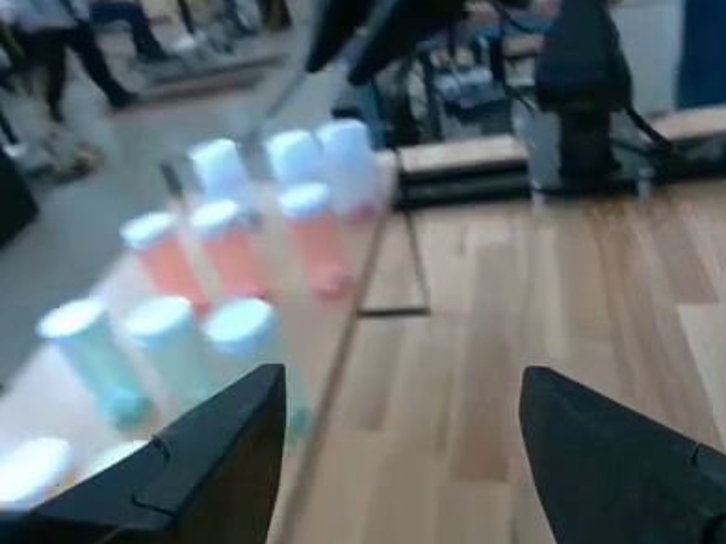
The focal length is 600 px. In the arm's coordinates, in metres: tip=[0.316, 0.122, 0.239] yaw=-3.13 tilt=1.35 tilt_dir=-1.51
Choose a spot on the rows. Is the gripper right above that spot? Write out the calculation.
Rows: pixel (229, 238)
Going straight down, the gripper lands: below the image
Gap right in the image ≈ -0.100 m
Gap up in the image ≈ 0.213 m
Image right, in the arm's axes = (cos(yaw), sin(yaw)) = (cos(-3.13), sin(-3.13)) = (-1.000, -0.012)
Image up, in the arm's axes = (-sin(yaw), cos(yaw)) = (0.012, -1.000)
Move = gap right × image right + gap up × image up = -0.100 × (-1.000, -0.012) + 0.213 × (0.012, -1.000) = (0.103, -0.212) m
New position = tip + move = (0.316, 0.122) + (0.103, -0.212) = (0.419, -0.090) m
Distance to move = √(0.103² + (-0.212)²) = 0.236 m
Lined up (within 0.02 m)? 0.236 ≥ 0.02, so no
